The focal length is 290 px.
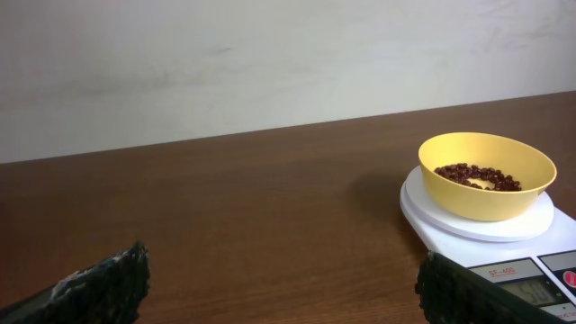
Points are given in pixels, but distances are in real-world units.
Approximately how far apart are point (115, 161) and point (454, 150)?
0.574 m

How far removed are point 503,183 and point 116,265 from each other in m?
0.378

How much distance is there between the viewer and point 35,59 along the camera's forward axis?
1.691ft

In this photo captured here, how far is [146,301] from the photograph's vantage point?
0.287 m

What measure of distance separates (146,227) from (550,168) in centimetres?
46.0

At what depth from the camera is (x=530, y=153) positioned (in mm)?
306

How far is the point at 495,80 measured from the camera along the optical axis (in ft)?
2.069

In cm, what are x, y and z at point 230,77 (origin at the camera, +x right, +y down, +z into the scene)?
(-11.3, -16.5, 56.8)

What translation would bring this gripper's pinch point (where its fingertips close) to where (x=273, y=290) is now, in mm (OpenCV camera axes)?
(-14, 91, 190)

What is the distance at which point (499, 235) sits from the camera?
10.78 inches

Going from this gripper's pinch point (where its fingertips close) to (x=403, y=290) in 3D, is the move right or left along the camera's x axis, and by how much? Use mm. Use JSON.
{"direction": "right", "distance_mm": 109}

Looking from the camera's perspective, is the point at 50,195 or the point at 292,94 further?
the point at 292,94

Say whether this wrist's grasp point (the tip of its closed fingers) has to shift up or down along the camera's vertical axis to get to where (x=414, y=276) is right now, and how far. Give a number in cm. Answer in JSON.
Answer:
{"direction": "down", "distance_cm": 7.8}

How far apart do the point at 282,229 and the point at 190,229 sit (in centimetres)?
11.9

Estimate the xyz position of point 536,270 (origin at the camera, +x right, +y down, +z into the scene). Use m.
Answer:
(0.218, 0.095, 0.254)

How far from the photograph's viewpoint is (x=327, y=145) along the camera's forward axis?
21.25 inches

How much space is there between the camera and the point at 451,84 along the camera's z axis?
62.4cm

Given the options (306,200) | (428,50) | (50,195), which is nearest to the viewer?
(306,200)

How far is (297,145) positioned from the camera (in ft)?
1.805

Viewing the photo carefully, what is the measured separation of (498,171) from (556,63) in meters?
0.498

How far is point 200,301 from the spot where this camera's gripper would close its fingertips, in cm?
22.8

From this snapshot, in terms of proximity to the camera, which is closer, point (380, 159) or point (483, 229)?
point (483, 229)

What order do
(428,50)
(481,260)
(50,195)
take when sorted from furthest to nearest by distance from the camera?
(428,50)
(50,195)
(481,260)

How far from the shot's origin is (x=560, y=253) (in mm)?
265

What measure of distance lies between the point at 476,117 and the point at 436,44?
16.8 cm

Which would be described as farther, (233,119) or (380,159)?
(233,119)

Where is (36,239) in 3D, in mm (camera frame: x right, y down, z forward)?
(-333, 102, 381)
